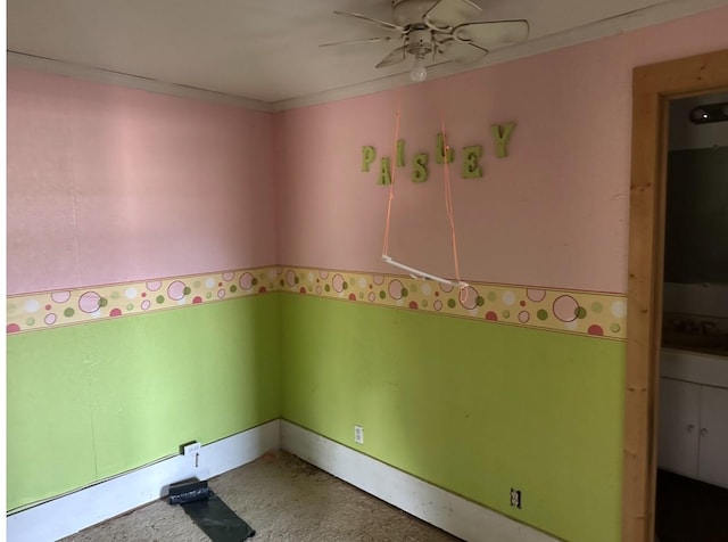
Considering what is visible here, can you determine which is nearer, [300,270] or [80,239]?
[80,239]

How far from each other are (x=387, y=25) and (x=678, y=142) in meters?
2.32

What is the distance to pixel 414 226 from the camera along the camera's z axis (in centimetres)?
250

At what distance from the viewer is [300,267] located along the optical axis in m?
3.12

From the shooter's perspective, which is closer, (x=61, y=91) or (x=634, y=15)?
(x=634, y=15)

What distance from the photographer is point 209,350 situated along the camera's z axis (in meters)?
2.97

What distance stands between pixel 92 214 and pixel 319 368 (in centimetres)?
151

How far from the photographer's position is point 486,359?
2.27 m

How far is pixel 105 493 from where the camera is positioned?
2576 millimetres

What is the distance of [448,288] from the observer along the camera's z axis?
238 cm

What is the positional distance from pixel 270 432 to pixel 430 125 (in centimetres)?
219

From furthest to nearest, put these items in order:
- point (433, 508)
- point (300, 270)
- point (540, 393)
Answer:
point (300, 270) → point (433, 508) → point (540, 393)

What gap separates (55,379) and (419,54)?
221 cm

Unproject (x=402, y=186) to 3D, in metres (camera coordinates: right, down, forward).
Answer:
(0.19, -0.43, 2.54)

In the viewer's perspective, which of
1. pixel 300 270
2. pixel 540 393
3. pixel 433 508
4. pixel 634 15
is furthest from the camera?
pixel 300 270

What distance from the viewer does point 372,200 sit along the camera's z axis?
268 cm

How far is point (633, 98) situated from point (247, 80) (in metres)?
1.82

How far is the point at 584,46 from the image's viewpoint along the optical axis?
1886 mm

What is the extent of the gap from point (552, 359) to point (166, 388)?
205cm

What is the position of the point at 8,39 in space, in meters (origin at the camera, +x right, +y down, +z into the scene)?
(-1.42, -0.92, 1.98)

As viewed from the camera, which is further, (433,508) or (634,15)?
(433,508)

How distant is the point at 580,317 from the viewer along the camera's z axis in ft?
6.49

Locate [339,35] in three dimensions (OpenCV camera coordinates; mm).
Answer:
(-96, -925, 1958)
